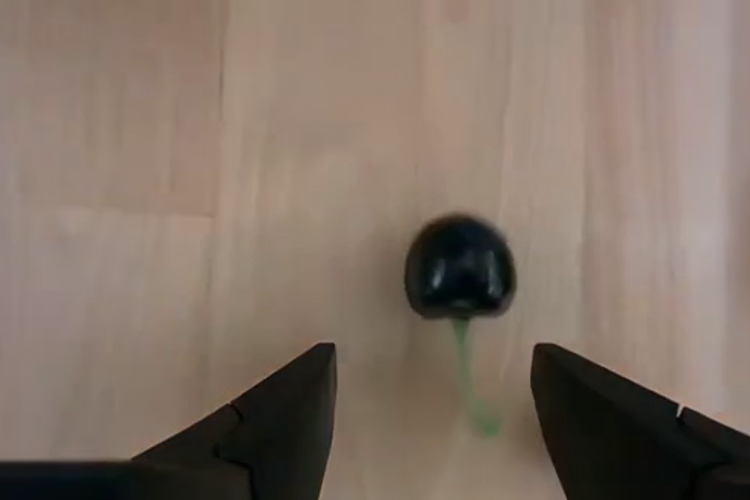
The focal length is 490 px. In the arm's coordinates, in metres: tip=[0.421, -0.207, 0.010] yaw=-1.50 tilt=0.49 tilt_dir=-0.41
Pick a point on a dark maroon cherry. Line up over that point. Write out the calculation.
Dark maroon cherry: pixel (459, 268)
Spot straight below the gripper: (407, 358)
Offset right in the image ≈ 0.007 m
Offset up in the image ≈ 0.021 m
Image right, in the arm's axes = (cos(yaw), sin(yaw)) = (cos(-1.50), sin(-1.50)) = (0.071, -0.997)
Image up, in the arm's axes = (-sin(yaw), cos(yaw)) = (0.997, 0.071)
Move = offset right × image right + offset up × image up = 0.007 × (0.071, -0.997) + 0.021 × (0.997, 0.071) = (0.021, -0.005) m
Goal = tip + move = (0.421, -0.207) + (0.021, -0.005) = (0.442, -0.212) m
Length of the move = √(0.021² + (-0.005)²) = 0.022 m
Already lined up (within 0.02 m)? 0.022 ≥ 0.02, so no
